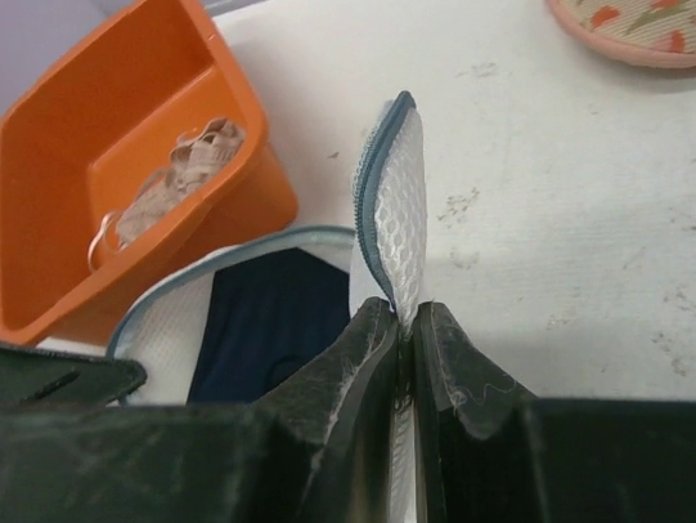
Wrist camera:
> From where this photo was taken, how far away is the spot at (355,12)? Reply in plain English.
Seen from the camera, the spot at (355,12) lies at a depth of 63.0 cm.
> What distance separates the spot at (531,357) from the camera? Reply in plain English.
Seen from the camera, the spot at (531,357) lies at a depth of 34.9 cm.
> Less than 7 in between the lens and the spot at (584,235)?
no
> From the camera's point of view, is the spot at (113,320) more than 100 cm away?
no
